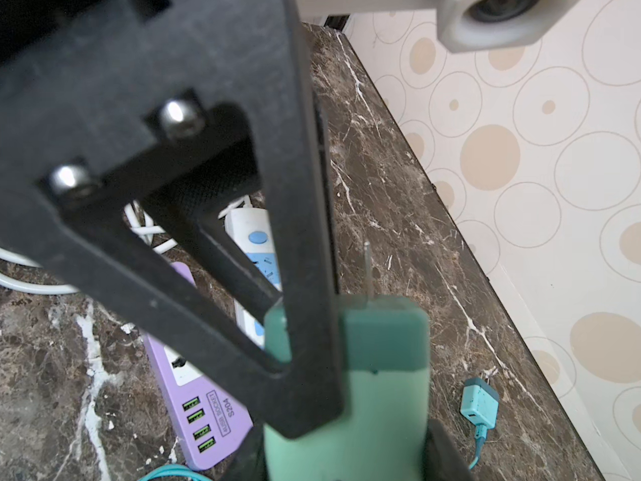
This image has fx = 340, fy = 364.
Given the spot at pixel [481, 185] and the spot at pixel [507, 377], the farther one from the lens is the spot at pixel [481, 185].
Judging by eye, the spot at pixel [492, 433] is 0.430 m from the camera.
The difference in camera distance, the spot at pixel [513, 334] minus the spot at pixel [86, 208], is 0.473 m.
The range from the camera to the spot at pixel [61, 452] is 0.254 m.
The estimated distance from the spot at pixel [61, 452] to the spot at pixel [322, 221] is 0.301 m.
The range from the camera to the spot at pixel [322, 221] is 0.064 m.
